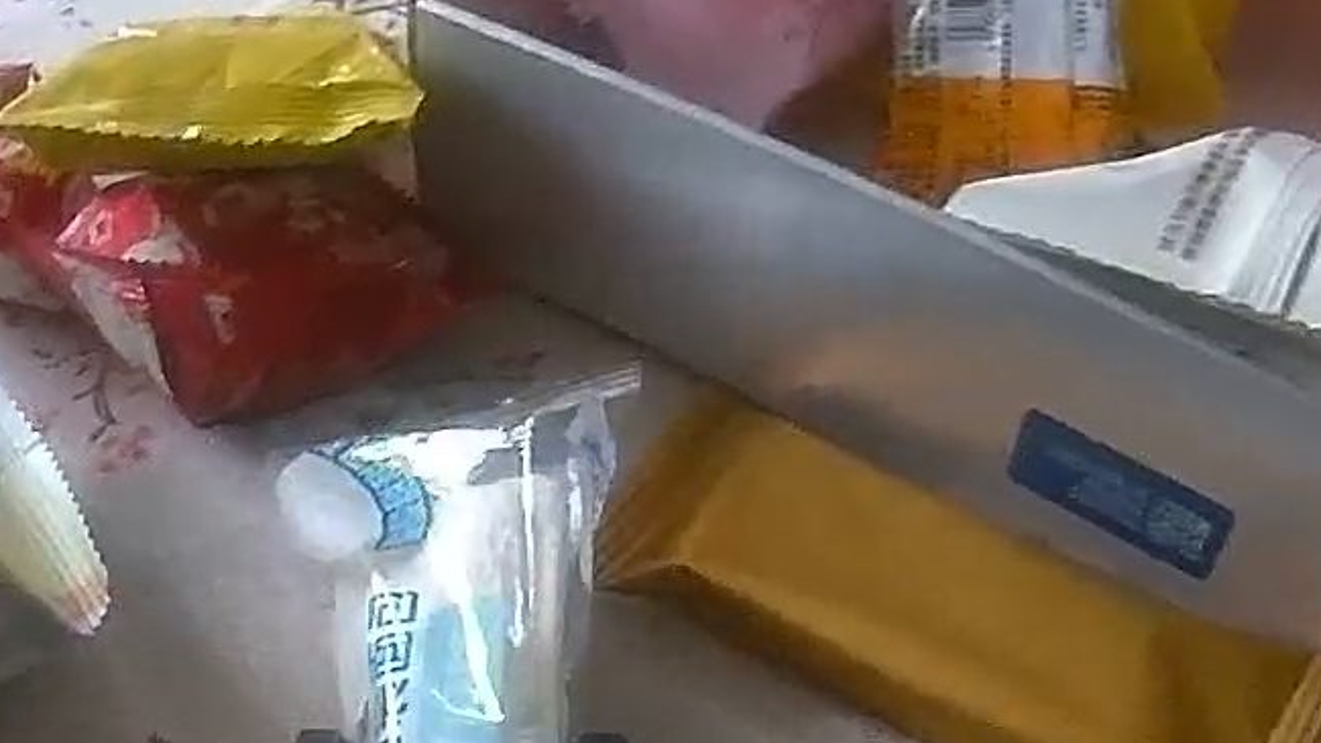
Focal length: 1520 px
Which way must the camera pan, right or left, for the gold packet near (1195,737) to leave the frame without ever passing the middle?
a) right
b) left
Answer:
b
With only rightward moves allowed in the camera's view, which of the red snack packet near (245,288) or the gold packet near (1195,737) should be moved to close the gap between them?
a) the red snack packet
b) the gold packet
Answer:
a
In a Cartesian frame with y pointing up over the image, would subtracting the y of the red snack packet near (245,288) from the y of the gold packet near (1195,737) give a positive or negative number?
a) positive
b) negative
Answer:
b
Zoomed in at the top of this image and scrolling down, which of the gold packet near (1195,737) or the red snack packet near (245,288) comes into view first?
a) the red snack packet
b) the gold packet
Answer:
a
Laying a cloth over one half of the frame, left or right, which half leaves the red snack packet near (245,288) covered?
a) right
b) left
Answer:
b
